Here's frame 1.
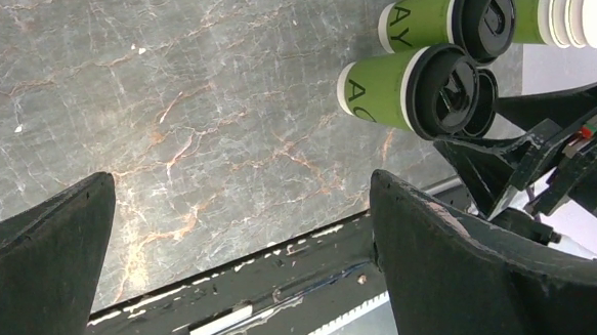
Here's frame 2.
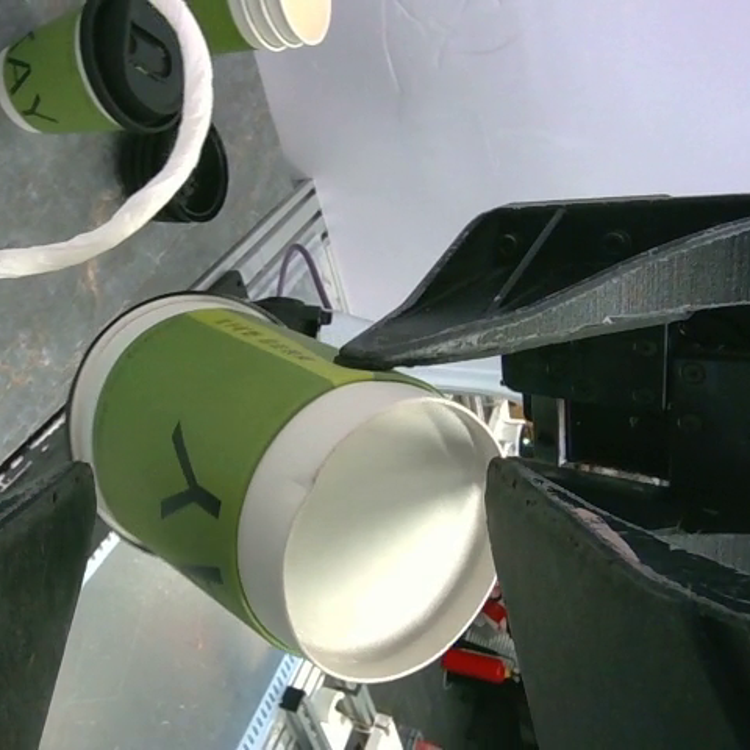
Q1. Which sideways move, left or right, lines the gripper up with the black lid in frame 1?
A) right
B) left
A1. A

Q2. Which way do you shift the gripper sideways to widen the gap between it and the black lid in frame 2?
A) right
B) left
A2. A

